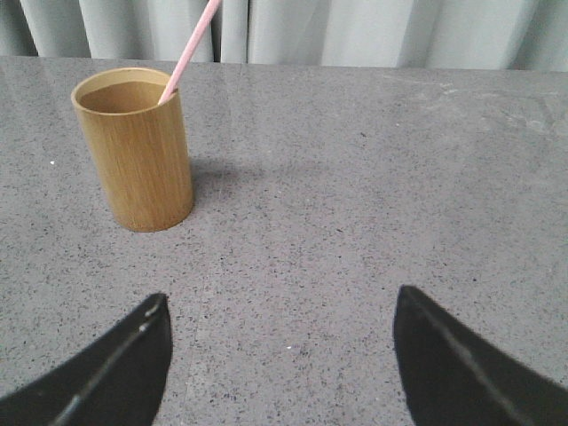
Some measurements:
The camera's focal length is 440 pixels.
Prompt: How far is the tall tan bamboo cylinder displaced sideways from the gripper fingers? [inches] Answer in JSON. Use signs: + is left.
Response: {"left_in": 4.7}

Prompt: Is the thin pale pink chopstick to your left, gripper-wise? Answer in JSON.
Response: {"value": true}

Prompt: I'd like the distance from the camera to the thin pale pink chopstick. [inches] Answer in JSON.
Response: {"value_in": 13.1}

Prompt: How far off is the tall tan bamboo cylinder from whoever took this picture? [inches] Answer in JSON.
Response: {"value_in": 13.7}

